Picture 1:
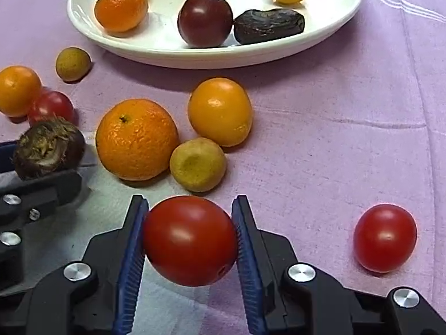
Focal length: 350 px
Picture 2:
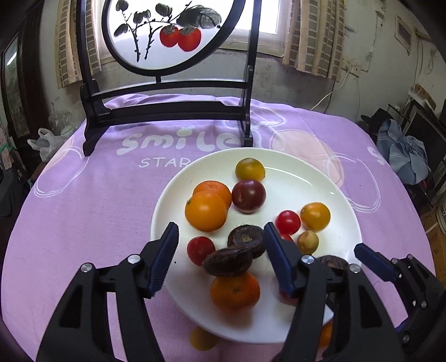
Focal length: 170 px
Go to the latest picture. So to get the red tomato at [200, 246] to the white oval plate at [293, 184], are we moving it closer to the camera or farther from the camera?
farther

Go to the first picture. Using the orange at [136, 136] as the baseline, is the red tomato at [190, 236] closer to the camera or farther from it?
closer

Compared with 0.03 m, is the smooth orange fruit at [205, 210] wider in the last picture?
yes

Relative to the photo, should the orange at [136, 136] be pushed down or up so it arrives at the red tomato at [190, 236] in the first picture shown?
down

